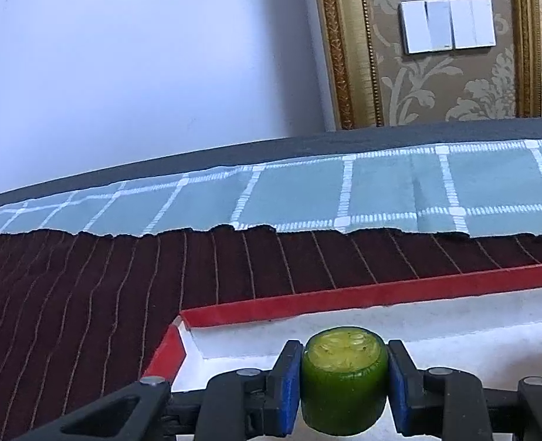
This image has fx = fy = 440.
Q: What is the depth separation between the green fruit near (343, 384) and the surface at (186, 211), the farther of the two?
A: Something like 0.287 m.
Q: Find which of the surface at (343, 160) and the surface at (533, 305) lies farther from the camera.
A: the surface at (343, 160)
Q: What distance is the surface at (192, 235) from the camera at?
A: I'd estimate 0.355 m.
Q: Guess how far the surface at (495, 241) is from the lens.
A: Looks like 0.262 m.
